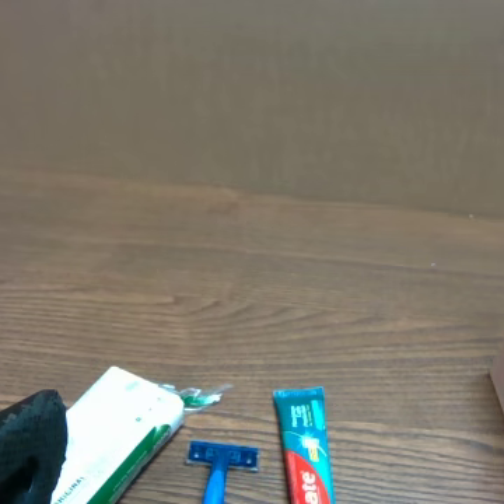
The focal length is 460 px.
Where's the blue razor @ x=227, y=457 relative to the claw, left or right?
left
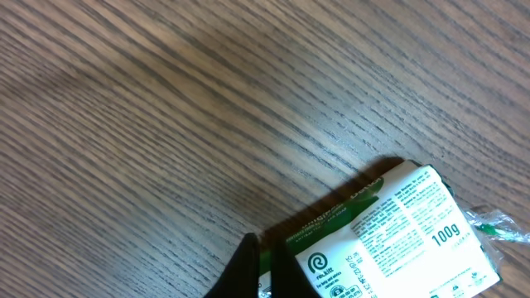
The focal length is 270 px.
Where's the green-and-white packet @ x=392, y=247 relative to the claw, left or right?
right
